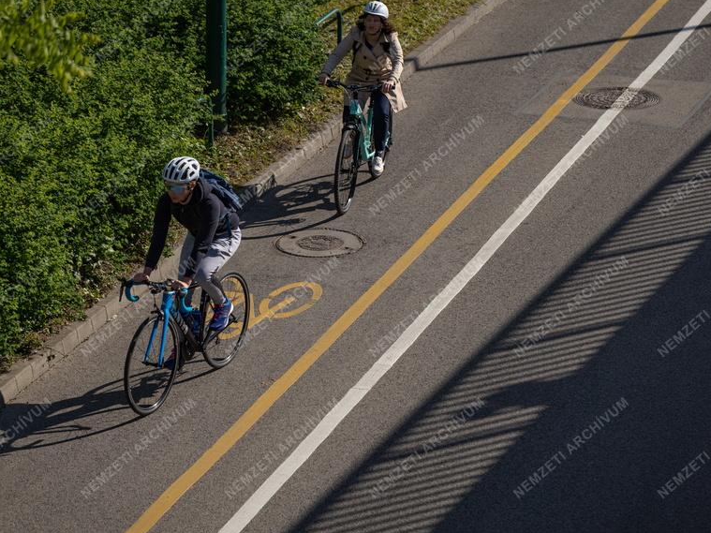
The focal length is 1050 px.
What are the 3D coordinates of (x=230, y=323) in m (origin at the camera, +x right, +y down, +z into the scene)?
(-1.12, 0.51, 9.47)

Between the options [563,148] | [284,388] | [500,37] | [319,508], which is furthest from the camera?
[500,37]

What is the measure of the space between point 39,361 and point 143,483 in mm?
2021

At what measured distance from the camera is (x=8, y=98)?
36.5 ft

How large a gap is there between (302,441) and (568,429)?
204 centimetres

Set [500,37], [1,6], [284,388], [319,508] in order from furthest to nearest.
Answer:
[500,37] → [284,388] → [319,508] → [1,6]

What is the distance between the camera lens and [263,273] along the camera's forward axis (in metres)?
10.7

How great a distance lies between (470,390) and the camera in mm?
8571

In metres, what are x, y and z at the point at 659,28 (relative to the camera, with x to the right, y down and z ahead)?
(5.04, -3.95, 17.24)

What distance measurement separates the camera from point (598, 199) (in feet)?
39.1

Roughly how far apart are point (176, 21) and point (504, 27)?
6253 mm

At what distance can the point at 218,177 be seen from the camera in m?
8.94

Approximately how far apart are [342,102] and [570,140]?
336cm

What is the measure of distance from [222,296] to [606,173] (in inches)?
222

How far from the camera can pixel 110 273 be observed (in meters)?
10.4

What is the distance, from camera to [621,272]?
1030 centimetres

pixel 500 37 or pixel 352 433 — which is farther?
pixel 500 37

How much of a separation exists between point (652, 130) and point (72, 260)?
304 inches

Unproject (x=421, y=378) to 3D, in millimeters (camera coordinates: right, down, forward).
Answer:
(550, 944, 8793)

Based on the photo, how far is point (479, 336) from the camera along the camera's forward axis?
9348 millimetres

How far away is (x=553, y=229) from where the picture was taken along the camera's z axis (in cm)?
1127

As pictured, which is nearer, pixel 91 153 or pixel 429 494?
pixel 429 494

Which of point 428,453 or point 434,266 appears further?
point 434,266
